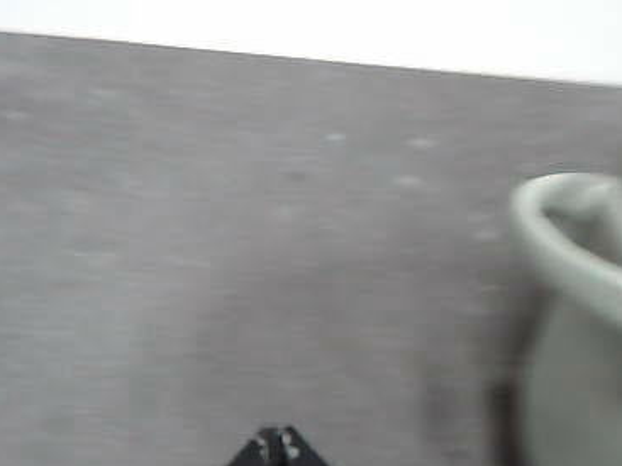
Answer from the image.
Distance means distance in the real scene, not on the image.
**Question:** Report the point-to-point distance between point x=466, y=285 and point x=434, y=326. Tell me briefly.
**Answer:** Close to 1.9 inches.

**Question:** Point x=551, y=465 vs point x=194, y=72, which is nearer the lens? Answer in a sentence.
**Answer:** Point x=551, y=465 sits closer.

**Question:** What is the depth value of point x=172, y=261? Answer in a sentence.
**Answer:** I'd say 16.2 inches.

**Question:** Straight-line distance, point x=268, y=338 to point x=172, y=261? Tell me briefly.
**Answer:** Around 3.3 inches.

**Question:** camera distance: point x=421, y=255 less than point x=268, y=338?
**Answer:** No.

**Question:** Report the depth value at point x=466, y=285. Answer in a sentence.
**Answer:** The depth is 16.6 inches.

